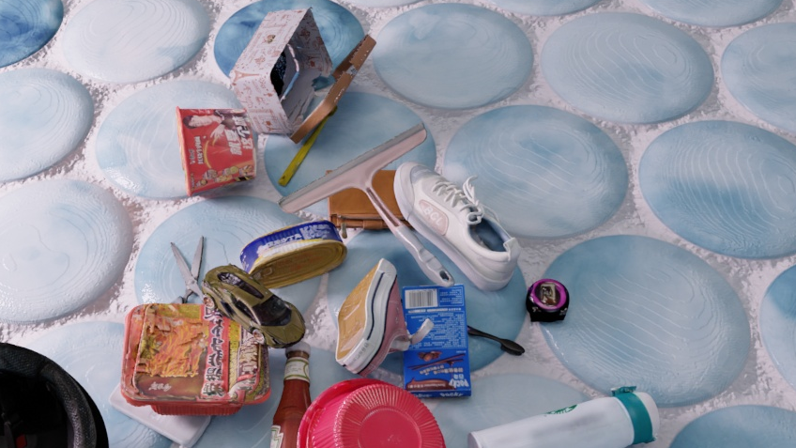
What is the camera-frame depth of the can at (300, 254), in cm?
121.8
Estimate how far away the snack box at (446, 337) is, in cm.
113.8
